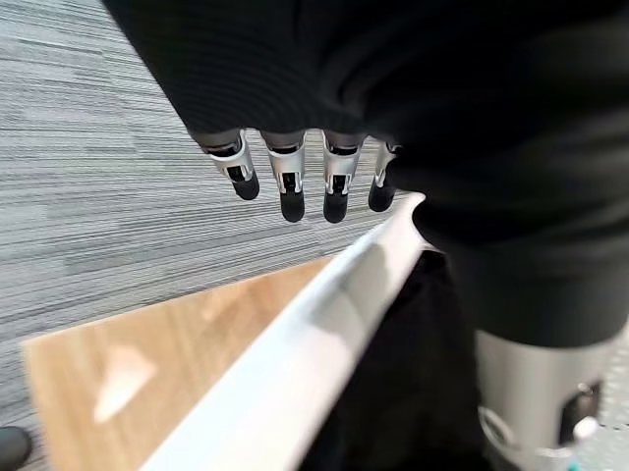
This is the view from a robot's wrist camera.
Q1. Give the 3D distance separating point <259, 232> and point <333, 237>. Give it in metres. Roughly is fine. Return JSON.
A1. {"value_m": 0.21}

Q2. What is the depth value of point <68, 263>? Give it in metres. Roughly is fine. Return JSON.
A2. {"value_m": 0.48}

Q3. What's the range from the camera to point <259, 232>? Give it in metres. Roughly is fine. Return JSON.
A3. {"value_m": 0.70}

Q4. Looking at this photo, is point <531, 437> farther from the camera than point <142, 168>? Return JSON.
A4. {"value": false}

